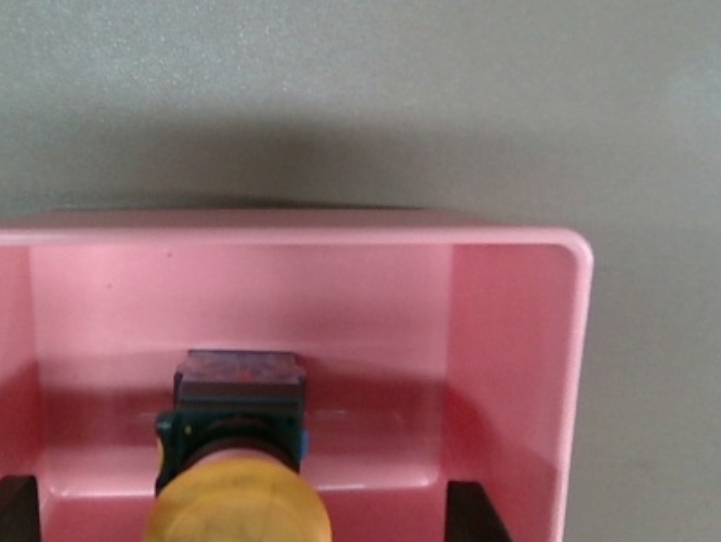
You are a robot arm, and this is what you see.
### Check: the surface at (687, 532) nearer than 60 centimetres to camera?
yes

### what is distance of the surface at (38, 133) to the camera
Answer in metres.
0.185 metres.

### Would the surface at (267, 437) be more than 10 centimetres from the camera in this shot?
yes

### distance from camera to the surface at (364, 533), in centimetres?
Approximately 21.2 centimetres.

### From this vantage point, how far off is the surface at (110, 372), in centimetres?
Around 20.4 centimetres.

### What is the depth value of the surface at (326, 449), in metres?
It's roughly 0.223 metres from the lens.

